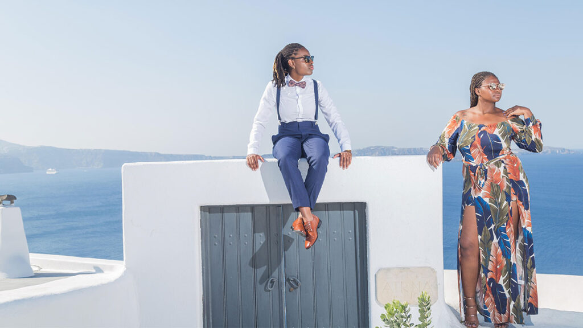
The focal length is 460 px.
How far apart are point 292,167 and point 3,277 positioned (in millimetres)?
3006

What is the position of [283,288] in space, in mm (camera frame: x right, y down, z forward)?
(-61, 997, 3684)

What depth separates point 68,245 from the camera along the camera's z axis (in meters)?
59.5

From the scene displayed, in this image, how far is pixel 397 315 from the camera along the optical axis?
2.19m

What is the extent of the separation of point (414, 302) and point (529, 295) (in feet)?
2.93

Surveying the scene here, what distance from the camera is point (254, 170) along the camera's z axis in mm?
3650

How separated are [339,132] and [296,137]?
0.35 metres

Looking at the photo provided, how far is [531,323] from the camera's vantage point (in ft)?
12.2

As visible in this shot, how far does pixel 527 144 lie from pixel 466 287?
120 centimetres

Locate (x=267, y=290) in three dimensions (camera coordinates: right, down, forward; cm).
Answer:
(-19, 101, 369)

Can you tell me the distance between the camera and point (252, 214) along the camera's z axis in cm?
373

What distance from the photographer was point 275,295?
3689 mm

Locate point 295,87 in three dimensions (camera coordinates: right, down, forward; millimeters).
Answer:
(29, -587, 3562)

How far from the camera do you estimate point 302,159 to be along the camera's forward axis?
3.58 meters

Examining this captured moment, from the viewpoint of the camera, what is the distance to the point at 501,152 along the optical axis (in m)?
3.52

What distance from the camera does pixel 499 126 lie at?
3510 mm

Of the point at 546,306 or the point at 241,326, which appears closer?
the point at 241,326

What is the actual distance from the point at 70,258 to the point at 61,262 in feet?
0.34

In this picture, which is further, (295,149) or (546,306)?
(546,306)

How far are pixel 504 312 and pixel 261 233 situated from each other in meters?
1.98
